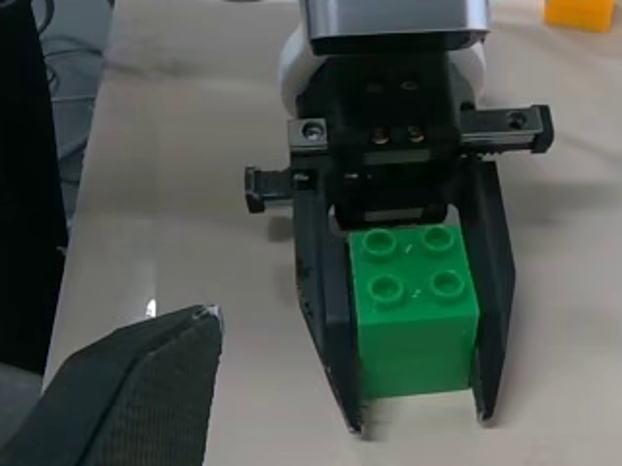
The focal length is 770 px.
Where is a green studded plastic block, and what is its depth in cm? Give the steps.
Pixel: (416, 309)
Edge pixels: (409, 228), (424, 393)
Size in the image = √((424 − 409)² + (393 − 228)²) = 166 px
True size ≈ 4.5 cm
Depth = focal length × true size / size in the image = 770 × 4.5 / 166 = 20.9 cm
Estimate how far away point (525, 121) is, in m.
0.231
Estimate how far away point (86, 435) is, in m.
0.065
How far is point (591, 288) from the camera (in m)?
0.241
